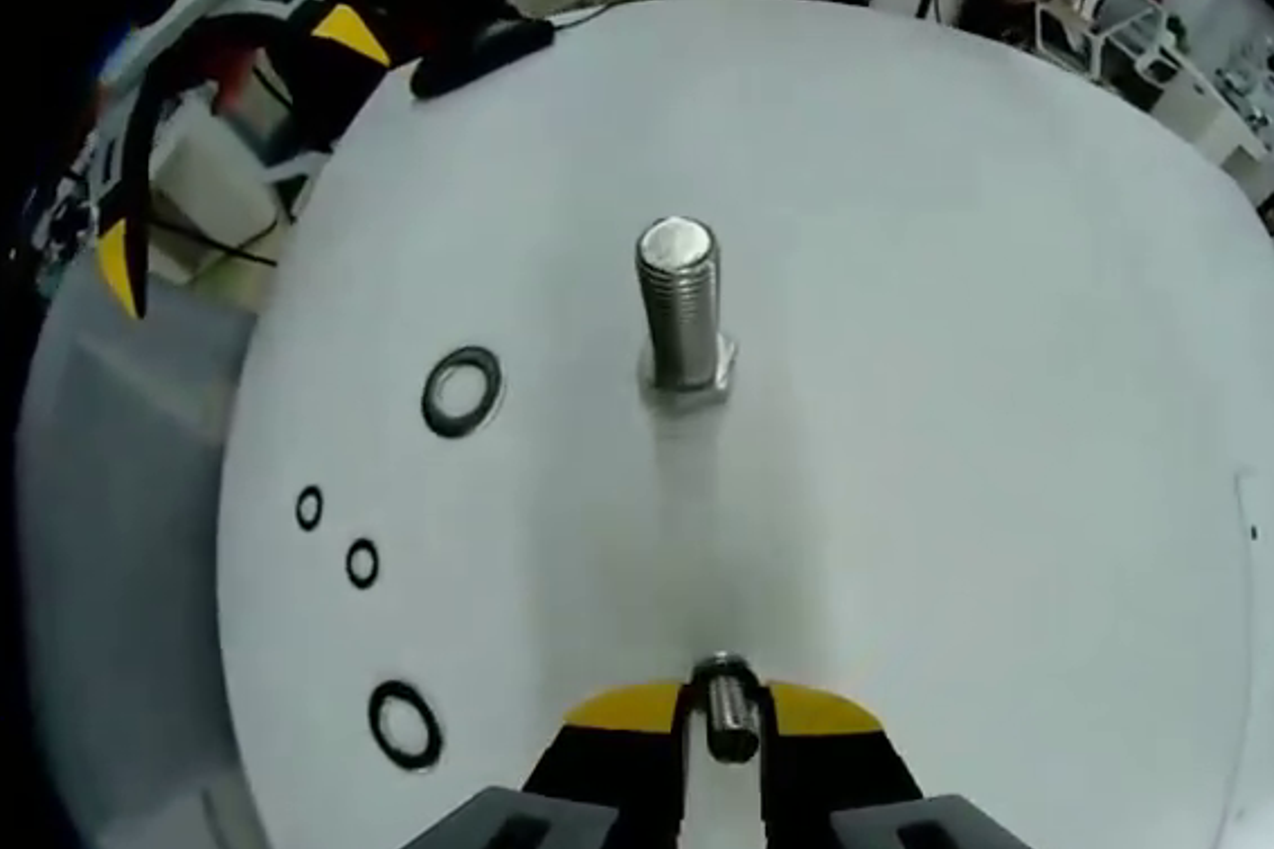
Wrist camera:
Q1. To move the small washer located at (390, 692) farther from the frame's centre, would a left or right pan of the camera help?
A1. Right

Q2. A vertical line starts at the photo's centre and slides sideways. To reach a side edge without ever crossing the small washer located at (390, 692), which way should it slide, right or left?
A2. Right

